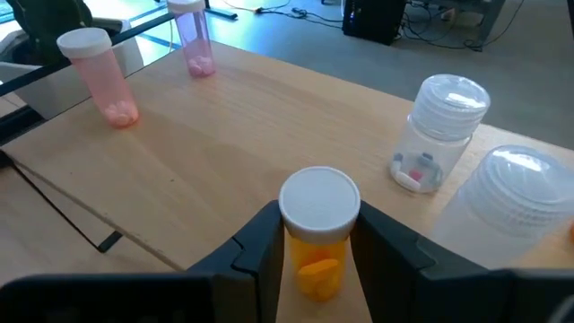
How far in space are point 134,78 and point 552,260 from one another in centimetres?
31.0

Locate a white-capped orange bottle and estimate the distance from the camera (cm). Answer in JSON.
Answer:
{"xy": [318, 225], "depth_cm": 8.8}

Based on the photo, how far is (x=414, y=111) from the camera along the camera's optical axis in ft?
0.499

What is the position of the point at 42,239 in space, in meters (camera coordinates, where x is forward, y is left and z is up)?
(0.303, 0.263, -0.082)

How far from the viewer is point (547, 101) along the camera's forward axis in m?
2.015

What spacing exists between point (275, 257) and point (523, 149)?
10.5cm

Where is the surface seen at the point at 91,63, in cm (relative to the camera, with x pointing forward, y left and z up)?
(17.3, 12.1, 5.9)

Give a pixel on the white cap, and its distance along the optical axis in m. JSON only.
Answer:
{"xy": [319, 203], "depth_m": 0.093}

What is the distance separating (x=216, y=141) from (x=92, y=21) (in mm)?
268

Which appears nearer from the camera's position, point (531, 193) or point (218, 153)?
point (531, 193)

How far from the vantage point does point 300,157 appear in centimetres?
18.9

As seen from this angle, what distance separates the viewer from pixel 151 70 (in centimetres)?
25.9

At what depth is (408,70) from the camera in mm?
2259

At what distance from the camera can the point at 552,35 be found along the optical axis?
9.031ft

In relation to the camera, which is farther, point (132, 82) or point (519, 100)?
point (519, 100)

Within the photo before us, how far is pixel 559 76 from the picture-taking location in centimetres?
225.4

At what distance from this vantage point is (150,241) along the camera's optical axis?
0.148 meters

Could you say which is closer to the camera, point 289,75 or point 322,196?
point 322,196

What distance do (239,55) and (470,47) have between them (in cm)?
293.4
